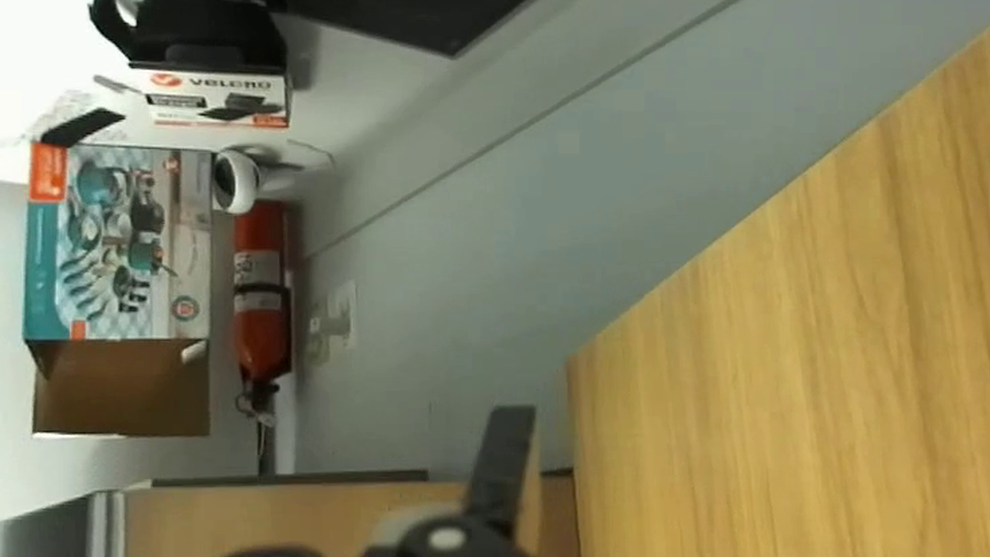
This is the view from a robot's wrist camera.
If this photo were flipped top-to-bottom, on which side would the fire extinguisher appear, right or left? left
After turning this image 90 degrees to the right, is the fire extinguisher in the top or bottom half? top
